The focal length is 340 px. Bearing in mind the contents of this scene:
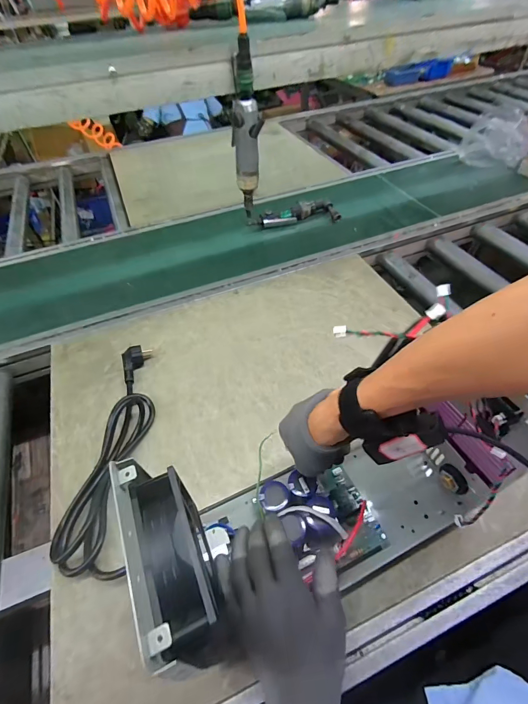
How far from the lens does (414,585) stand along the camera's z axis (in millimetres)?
401

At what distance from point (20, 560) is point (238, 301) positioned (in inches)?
25.82

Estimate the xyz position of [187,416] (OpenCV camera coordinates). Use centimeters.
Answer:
(-12.6, 10.7, 56.4)

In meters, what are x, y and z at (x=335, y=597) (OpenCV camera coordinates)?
(0.068, 0.233, 0.323)

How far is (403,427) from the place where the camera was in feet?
0.97

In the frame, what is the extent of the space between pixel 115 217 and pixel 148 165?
0.31 meters

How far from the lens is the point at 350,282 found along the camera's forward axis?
2.491 feet

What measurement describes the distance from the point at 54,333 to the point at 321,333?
549 mm

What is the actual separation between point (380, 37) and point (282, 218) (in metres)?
0.41

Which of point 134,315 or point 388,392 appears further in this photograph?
point 134,315

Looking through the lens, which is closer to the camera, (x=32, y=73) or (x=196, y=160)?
(x=32, y=73)

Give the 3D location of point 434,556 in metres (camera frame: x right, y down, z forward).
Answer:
(0.207, 0.248, 0.414)

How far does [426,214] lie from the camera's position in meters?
0.94

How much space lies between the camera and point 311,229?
910 millimetres

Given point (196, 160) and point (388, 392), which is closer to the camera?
point (388, 392)

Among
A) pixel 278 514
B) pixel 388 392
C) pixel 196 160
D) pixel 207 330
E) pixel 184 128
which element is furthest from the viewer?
pixel 184 128

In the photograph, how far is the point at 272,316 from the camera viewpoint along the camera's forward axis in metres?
0.69

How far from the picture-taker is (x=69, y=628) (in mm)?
387

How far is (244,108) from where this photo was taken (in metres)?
0.53

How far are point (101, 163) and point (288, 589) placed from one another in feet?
4.97

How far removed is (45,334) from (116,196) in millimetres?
643

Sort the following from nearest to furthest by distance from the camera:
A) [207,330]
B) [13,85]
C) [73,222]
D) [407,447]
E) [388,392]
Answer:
[388,392]
[407,447]
[13,85]
[207,330]
[73,222]

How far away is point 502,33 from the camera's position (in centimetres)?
62.9
